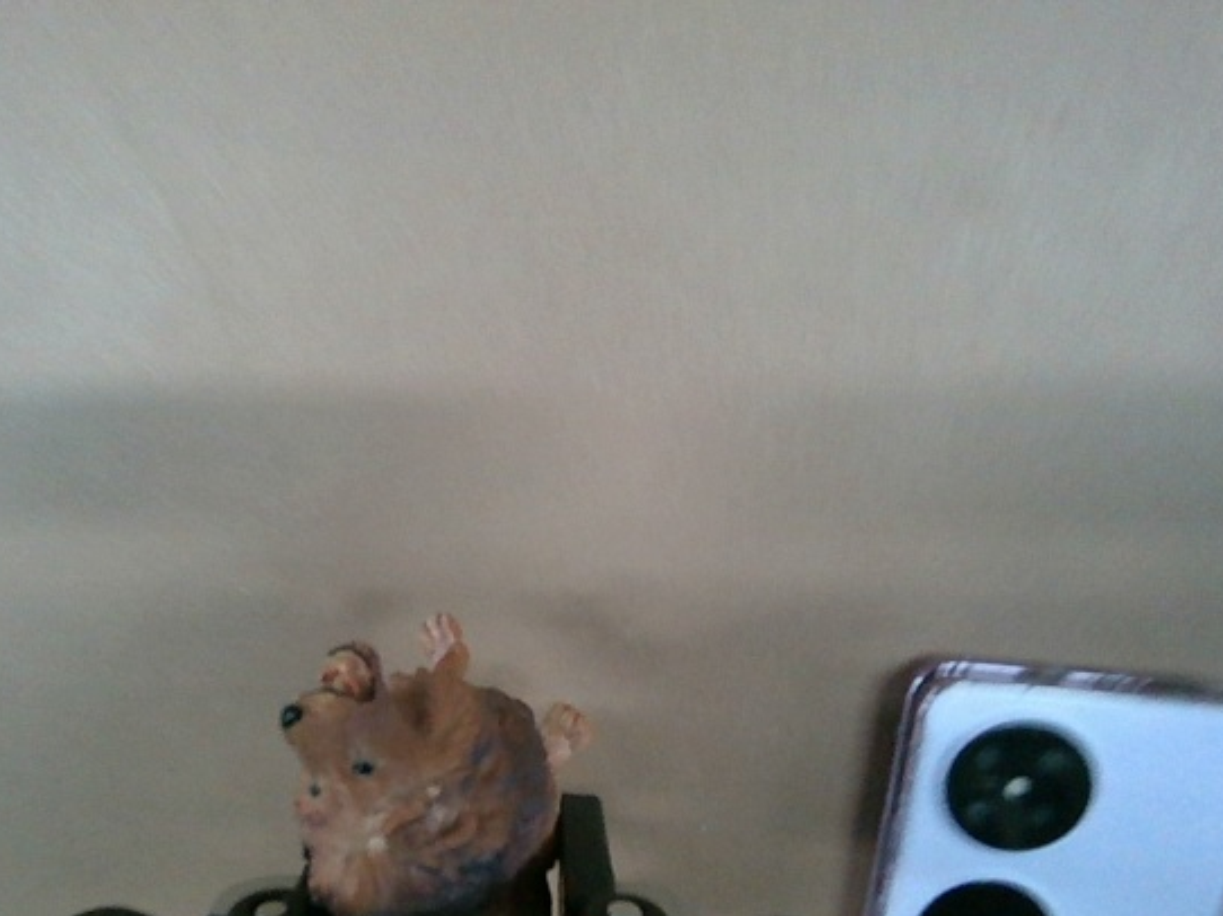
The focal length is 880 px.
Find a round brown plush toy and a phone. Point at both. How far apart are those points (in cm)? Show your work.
Round brown plush toy: pixel (429, 788), depth ~ 11.2 cm
Phone: pixel (1054, 856), depth ~ 19.2 cm
Gap in the image plane ~ 13.5 cm
Depth gap = 19.2 - 11.2 = 8.0 cm
Straight-line distance = sqrt(gap in the image plane**2 + depth gap**2) = sqrt(13.5**2 + 8.0**2) = 15.7 cm
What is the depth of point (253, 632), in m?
0.217
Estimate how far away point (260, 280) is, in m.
0.195
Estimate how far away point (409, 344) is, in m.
0.196
